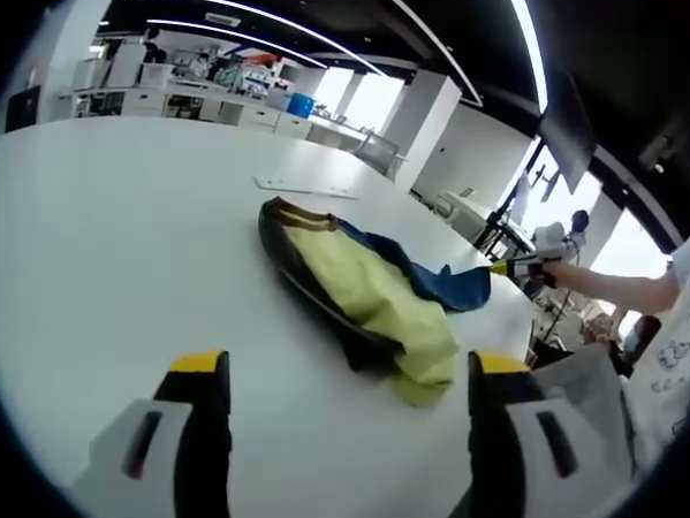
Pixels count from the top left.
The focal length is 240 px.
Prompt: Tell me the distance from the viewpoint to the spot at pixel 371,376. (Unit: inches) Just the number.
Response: 9.0

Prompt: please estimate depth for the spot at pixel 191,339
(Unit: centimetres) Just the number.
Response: 17.4

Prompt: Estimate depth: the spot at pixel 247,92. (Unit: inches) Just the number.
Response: 175.2

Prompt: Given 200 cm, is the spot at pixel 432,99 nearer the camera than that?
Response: No.

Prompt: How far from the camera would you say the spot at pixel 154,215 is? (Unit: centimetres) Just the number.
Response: 25.6

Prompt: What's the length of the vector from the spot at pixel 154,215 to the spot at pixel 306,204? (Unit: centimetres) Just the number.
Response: 29.9

